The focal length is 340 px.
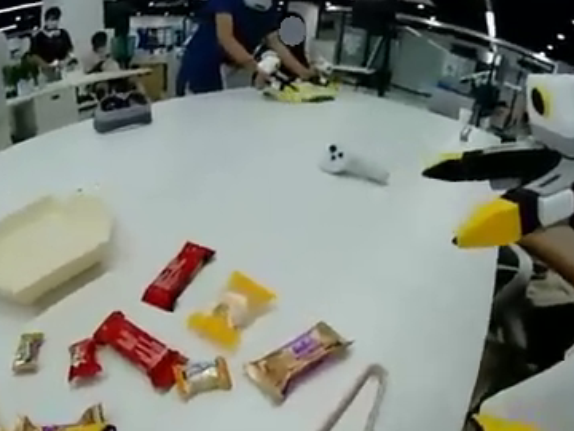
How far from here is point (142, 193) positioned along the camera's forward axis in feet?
1.609

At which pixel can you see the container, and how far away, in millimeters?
[39,241], 350 millimeters

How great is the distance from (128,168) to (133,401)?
0.481 meters

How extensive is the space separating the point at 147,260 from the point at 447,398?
329 mm

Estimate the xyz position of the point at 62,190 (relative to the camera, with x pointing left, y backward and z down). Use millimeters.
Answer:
(388, -495, -58)

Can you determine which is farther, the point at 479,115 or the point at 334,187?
the point at 479,115

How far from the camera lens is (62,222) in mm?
394

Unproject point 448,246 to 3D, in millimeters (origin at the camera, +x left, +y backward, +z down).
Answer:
(-229, -438, 38)

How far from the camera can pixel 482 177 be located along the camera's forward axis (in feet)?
0.956

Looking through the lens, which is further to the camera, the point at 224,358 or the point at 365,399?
the point at 224,358

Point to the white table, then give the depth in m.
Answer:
(276, 195), 0.518 m

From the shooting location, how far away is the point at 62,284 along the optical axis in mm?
298

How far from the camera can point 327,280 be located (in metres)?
0.349

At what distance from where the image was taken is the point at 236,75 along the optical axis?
60.64 inches

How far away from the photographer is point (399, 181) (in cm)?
63.4

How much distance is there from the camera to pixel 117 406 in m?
0.194

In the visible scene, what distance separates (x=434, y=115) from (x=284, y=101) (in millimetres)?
812

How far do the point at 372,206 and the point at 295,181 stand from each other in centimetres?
13.7

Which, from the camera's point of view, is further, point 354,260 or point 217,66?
point 217,66
